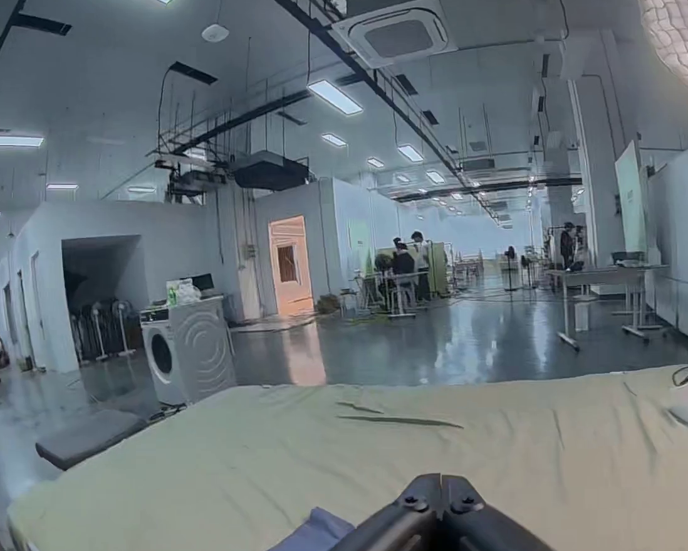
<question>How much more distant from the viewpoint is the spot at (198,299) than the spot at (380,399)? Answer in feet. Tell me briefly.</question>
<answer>Approximately 6.3 ft.</answer>
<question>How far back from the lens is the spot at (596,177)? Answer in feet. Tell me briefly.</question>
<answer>Somewhere near 15.9 ft.</answer>
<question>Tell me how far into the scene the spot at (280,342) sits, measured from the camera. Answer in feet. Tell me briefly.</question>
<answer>17.9 ft.</answer>
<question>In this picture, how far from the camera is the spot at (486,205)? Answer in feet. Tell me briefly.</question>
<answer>Depth: 22.4 ft.</answer>
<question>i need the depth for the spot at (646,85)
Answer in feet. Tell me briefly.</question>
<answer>About 15.0 ft from the camera.</answer>
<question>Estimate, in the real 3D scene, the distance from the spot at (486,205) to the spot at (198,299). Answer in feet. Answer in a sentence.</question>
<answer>I'd say 19.2 ft.</answer>
